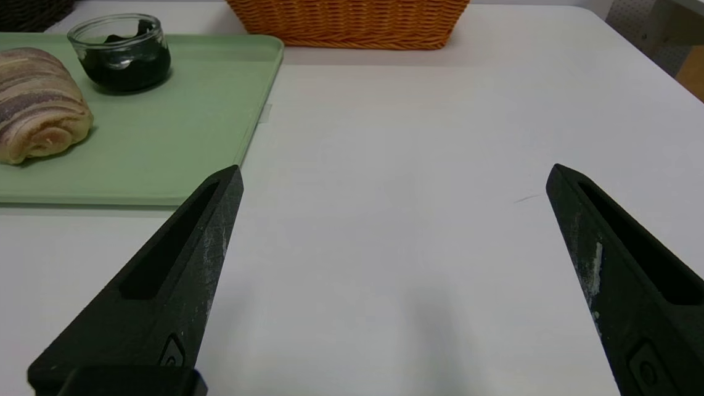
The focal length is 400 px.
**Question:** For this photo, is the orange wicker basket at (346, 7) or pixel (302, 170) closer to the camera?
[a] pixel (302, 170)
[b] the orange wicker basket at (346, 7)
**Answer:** [a] pixel (302, 170)

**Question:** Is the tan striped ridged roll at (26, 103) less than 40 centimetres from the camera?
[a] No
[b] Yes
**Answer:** [b] Yes

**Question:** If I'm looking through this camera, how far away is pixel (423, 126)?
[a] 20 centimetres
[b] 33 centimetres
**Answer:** [b] 33 centimetres

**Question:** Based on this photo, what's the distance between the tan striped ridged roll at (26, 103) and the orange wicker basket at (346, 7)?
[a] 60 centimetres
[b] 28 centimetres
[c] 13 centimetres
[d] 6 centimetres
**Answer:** [b] 28 centimetres

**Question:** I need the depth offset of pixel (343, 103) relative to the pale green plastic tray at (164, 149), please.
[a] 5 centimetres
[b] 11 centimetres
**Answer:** [a] 5 centimetres

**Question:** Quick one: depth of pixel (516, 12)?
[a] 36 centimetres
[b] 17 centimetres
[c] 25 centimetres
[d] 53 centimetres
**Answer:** [d] 53 centimetres

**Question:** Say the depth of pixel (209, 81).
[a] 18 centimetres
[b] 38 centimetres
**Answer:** [b] 38 centimetres

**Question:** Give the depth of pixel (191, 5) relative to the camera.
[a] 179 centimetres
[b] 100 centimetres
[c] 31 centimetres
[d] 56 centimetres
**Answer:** [d] 56 centimetres

